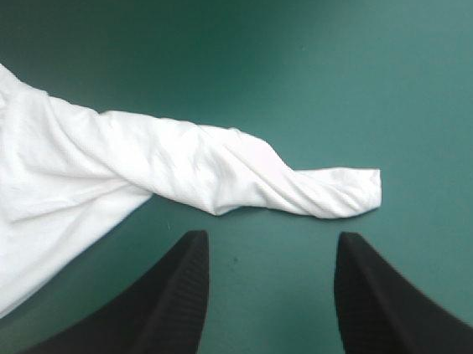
Prompt: Should the TCP slide left or right to align with the twisted strip near (335, 190)? Answer in JSON.
Response: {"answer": "right"}

Prompt: What is the projected distance from the fingertips to the twisted strip near (335, 190) along the approach direction in millimetres? Answer in JSON.
Response: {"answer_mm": 249}

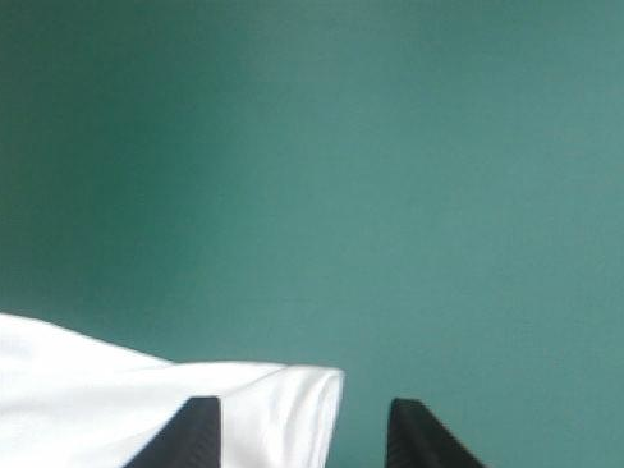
Prompt: Should the TCP slide left or right to align with the bare teal-green cover near (501, 191)? Answer in JSON.
Response: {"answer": "right"}

Prompt: What is the projected distance from the fingertips to the bare teal-green cover near (501, 191) along the approach direction in millimetres? Answer in JSON.
Response: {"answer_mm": 176}

